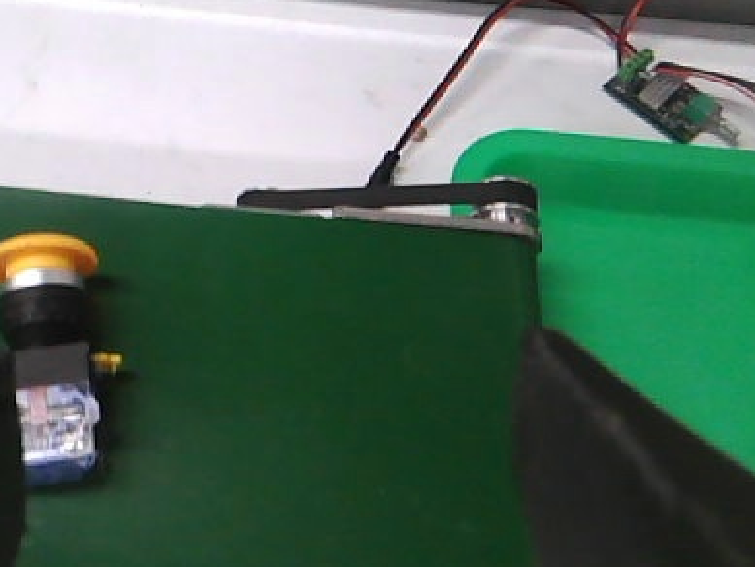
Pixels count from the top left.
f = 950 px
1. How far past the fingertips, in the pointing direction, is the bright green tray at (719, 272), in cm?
around 27 cm
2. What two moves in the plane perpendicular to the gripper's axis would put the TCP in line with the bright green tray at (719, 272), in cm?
right by 20 cm, then down by 12 cm
